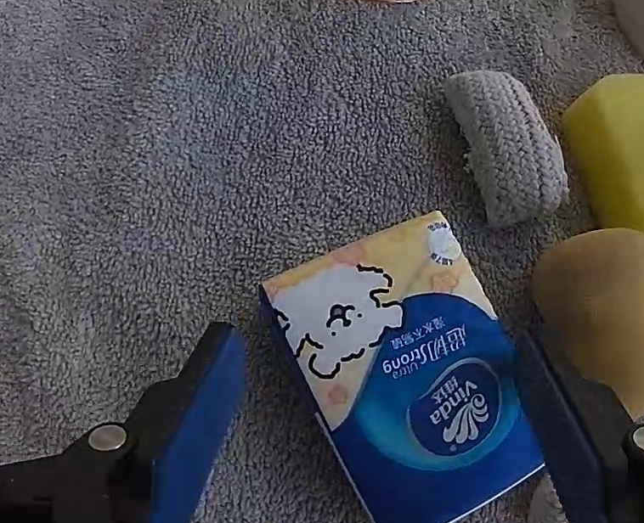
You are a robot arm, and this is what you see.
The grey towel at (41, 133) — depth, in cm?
15.7 cm.

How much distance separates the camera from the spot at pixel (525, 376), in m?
0.108 m.

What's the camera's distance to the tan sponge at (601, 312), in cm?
12.5 cm.

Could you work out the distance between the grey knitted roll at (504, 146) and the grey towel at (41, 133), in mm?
152 mm.

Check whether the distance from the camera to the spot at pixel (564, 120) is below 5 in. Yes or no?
No.

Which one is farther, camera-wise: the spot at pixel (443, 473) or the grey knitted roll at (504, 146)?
The grey knitted roll at (504, 146).

